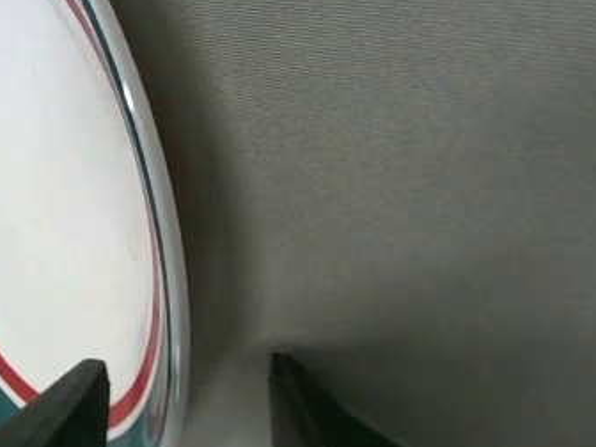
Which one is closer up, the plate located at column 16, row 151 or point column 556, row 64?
point column 556, row 64

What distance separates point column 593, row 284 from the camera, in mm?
100

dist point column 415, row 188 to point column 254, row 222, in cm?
3.9

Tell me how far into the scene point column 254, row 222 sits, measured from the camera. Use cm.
14.2

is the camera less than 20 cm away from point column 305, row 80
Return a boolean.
True

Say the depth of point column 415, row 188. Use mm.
115

